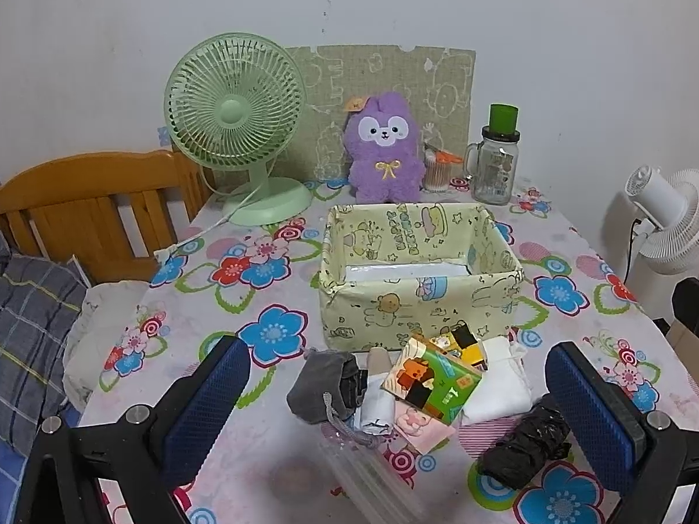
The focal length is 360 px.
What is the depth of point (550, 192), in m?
0.834
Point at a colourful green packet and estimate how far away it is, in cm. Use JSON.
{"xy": [435, 382], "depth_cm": 28.5}
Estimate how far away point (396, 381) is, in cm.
29.2
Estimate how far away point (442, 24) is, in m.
0.613
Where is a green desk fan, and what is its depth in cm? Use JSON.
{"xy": [235, 94], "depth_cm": 43.2}
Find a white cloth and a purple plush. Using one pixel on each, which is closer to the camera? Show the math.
White cloth: at (503, 393), depth ≈ 30.0 cm
Purple plush: at (380, 136), depth ≈ 62.6 cm
Comparison: 30.0 < 62.6
Answer: white cloth
